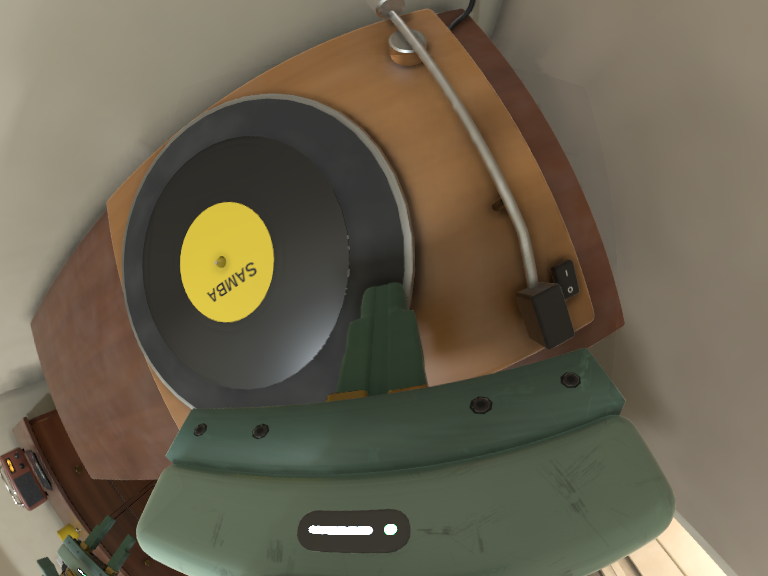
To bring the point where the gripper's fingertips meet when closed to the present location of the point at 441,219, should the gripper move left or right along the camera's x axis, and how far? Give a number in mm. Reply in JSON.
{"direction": "right", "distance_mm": 34}

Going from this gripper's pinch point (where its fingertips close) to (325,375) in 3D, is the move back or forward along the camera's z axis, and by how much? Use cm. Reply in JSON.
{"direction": "forward", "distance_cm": 2.3}

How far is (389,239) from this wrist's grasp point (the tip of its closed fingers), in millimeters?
37

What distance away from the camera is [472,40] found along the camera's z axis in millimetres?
218

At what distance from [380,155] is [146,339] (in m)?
0.23

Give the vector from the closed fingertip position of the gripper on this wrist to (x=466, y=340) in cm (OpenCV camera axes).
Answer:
(5.0, 2.6, 2.7)

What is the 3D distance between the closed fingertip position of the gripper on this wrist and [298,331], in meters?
0.06

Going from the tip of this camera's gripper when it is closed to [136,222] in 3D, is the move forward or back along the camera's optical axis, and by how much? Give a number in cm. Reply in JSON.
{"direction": "forward", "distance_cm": 3.1}

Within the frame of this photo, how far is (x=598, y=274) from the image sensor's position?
224 millimetres

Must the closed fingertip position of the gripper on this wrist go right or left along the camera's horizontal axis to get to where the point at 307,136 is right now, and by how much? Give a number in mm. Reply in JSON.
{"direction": "left", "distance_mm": 50}

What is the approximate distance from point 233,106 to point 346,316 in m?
0.17

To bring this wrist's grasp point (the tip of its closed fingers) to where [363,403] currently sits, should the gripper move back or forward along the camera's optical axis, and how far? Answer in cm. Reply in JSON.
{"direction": "back", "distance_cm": 8.9}

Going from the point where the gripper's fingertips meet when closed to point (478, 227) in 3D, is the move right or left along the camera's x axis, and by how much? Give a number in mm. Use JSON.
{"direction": "right", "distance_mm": 57}

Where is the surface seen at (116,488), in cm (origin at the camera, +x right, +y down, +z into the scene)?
(-107.3, 80.5, 64.1)

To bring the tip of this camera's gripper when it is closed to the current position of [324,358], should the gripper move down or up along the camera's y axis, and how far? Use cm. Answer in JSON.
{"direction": "down", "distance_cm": 3.6}

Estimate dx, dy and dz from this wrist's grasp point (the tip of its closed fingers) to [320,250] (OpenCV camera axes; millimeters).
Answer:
(-38, -29, 17)

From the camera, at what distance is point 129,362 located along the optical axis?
276mm

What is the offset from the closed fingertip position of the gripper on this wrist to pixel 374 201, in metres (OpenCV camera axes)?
(-0.007, -0.057, 0.014)

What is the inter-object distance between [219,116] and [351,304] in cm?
17.2

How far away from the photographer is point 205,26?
0.15 meters
